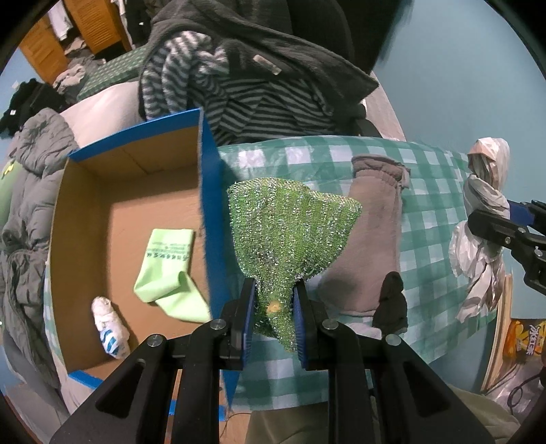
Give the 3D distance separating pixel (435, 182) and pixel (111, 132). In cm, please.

About 109 centimeters apart.

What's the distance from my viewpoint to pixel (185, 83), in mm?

I'd estimate 302 millimeters.

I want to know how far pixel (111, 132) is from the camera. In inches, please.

About 24 inches from the camera.

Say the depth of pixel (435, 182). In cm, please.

About 30 centimeters.

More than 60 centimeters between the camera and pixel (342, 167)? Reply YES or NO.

NO.

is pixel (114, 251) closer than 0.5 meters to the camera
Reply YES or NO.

YES.

